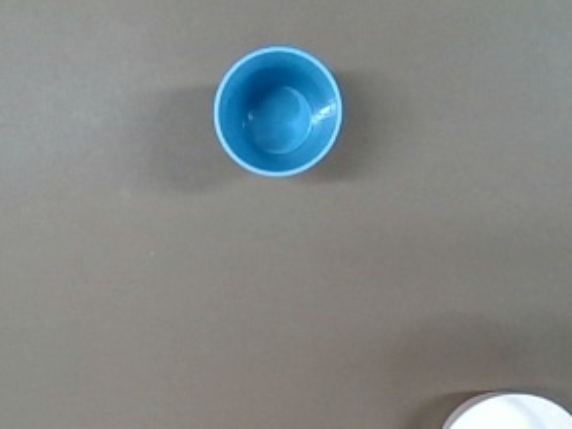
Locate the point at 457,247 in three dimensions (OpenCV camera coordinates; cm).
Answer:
(13.5, 2.7, 63.1)

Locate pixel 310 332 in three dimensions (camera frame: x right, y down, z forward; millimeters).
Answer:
(19, 96, 632)

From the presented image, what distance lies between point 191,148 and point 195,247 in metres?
0.078

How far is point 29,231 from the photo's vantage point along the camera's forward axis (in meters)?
0.619

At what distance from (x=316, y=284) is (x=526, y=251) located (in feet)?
0.549

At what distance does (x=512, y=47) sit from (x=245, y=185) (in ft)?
0.750

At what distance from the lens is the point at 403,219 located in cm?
62.8

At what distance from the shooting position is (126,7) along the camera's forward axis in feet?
1.997

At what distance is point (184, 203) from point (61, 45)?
15.5 cm

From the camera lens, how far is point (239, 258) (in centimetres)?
62.6

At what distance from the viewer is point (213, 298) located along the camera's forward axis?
24.70 inches

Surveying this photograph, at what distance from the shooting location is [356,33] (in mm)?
616

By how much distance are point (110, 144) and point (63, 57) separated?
7.6 centimetres

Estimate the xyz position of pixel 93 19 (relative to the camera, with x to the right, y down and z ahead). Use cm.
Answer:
(-14.9, -15.0, 60.9)

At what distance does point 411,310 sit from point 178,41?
0.280 metres

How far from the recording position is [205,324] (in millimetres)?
629

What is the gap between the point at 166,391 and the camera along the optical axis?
63.2cm

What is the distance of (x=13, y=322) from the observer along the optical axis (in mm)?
623
